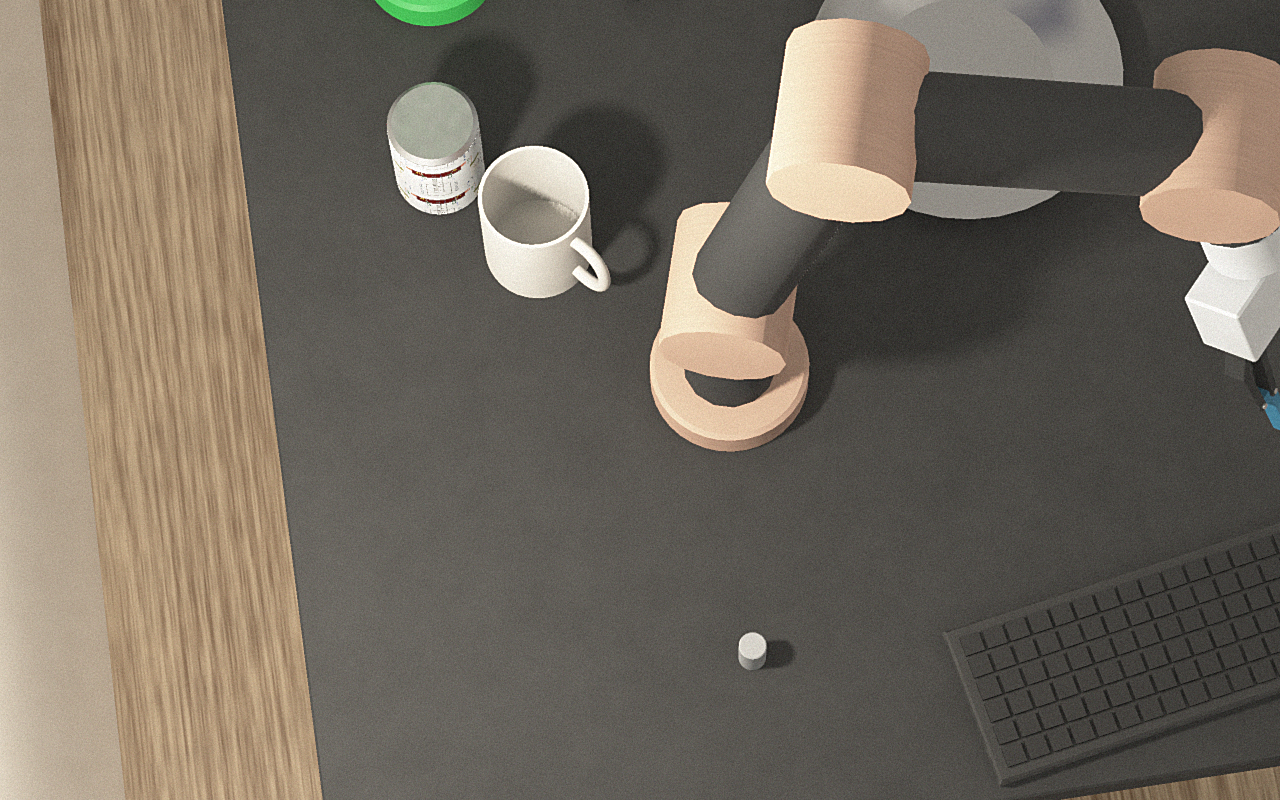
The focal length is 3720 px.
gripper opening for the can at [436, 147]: 0.07 m.
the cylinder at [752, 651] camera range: 2.92 m.
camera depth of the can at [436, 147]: 2.99 m.
